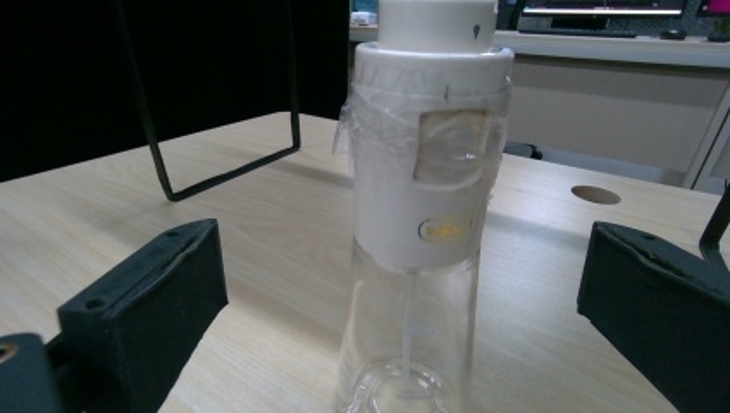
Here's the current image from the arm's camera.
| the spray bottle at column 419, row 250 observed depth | 11.3 cm. |
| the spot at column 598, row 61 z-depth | 135.8 cm. |
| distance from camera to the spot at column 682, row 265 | 7.0 cm. |
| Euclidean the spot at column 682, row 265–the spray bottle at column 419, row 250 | 6.2 cm. |
